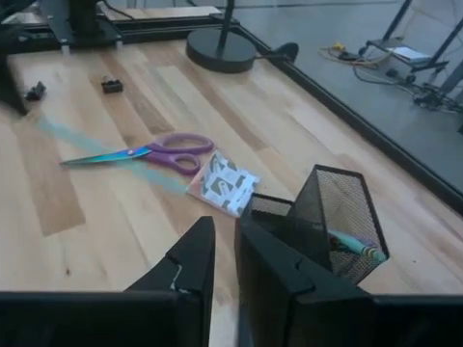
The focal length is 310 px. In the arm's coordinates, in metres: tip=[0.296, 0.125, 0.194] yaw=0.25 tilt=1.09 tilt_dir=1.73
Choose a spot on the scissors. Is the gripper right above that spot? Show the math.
Scissors: at (162, 154)
Spot straight below the gripper: below the picture
Error right in the picture: about -0.019 m
Error up in the picture: about 0.253 m
Picture right, in the arm's axes = (cos(yaw), sin(yaw)) = (cos(0.25), sin(0.25)) = (0.969, 0.247)
Picture up, in the arm's axes = (-sin(yaw), cos(yaw)) = (-0.247, 0.969)
Move = error right * picture right + error up * picture up = -0.019 * (0.969, 0.247) + 0.253 * (-0.247, 0.969) = (-0.081, 0.240) m
Target = tip + move = (0.296, 0.125) + (-0.081, 0.240) = (0.215, 0.365) m
Distance to move = sqrt((-0.081)^2 + 0.240^2) = 0.253 m
Lined up (within 0.02 m)? 0.253 >= 0.02, so no
